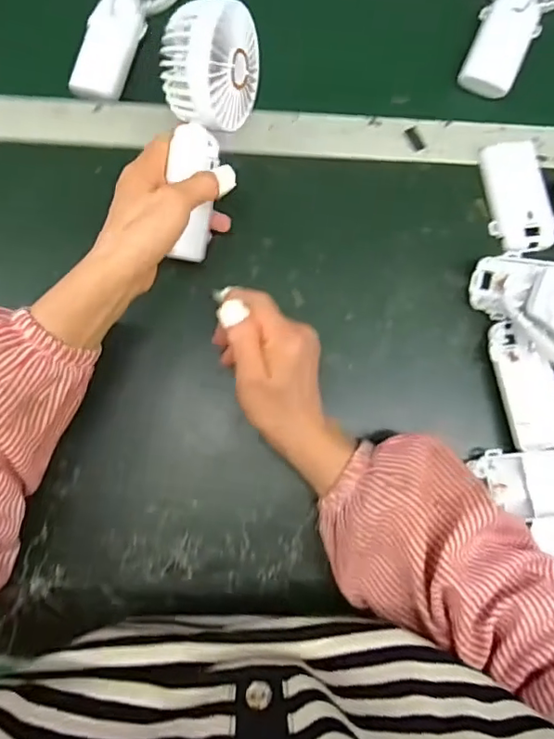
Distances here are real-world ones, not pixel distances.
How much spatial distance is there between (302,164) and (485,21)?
22.0 centimetres

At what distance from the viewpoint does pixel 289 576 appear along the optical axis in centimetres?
41.7

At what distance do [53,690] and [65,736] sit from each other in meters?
0.023

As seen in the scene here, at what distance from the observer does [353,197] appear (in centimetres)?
44.8

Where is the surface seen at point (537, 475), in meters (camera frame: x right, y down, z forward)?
(0.184, 0.071, 0.411)

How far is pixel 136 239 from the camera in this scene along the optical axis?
32.1 centimetres

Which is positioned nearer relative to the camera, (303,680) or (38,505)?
(303,680)

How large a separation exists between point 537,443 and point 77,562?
0.347 meters

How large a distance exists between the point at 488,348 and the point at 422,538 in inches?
6.01

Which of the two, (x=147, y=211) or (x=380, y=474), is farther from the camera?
(x=380, y=474)

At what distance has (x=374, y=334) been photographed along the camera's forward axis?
17.17 inches

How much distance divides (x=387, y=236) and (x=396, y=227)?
0.43 inches

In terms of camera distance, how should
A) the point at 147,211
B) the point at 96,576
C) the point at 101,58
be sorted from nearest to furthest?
the point at 147,211 → the point at 96,576 → the point at 101,58

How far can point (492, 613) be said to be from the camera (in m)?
0.347

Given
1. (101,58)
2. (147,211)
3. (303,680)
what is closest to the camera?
(303,680)

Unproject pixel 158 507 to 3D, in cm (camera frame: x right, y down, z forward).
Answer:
(-8.8, 9.8, 42.2)

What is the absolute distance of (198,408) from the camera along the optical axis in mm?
427

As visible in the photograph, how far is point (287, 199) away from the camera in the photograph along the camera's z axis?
0.442 metres

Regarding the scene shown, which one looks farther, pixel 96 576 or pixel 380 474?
pixel 96 576

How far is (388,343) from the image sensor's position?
17.13 inches

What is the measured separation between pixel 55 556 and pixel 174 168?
0.292 meters

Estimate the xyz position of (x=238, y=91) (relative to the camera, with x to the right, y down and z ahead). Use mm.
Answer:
(-27, -201, 370)

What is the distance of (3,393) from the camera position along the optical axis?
0.312 m
